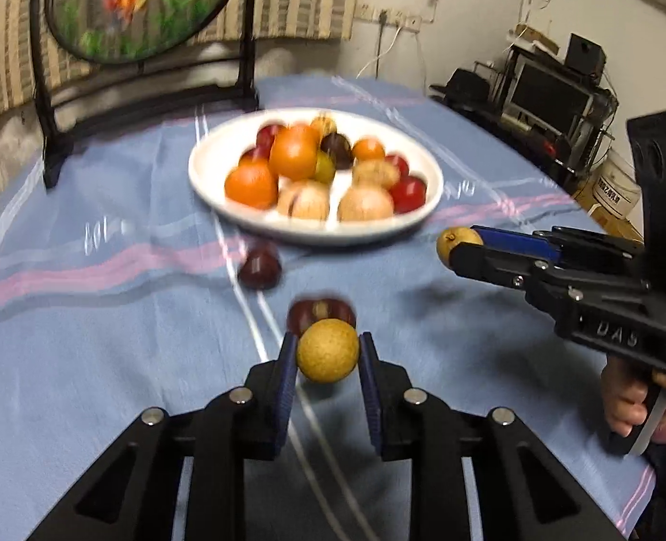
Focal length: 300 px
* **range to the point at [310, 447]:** 13 centimeters.
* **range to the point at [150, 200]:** 24 centimeters.
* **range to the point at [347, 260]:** 23 centimeters.
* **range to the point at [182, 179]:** 27 centimeters.
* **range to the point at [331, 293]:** 21 centimeters.
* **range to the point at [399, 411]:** 7 centimeters.
